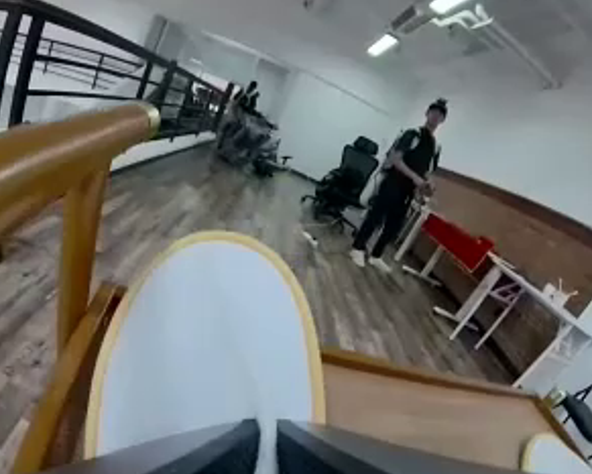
nearer to lens (the point at (519, 253) / the point at (17, 300)) = the point at (17, 300)
3D distance between the point at (515, 218) and the person near (397, 182) = 1.44 metres
depth reading for the person near (397, 182) = 2.81 metres
distant one of the point at (324, 53), the point at (472, 108) = the point at (324, 53)
3D distance between the point at (324, 53) and the point at (521, 180) = 4.51 metres
estimated depth of the point at (521, 180) = 2.98 metres
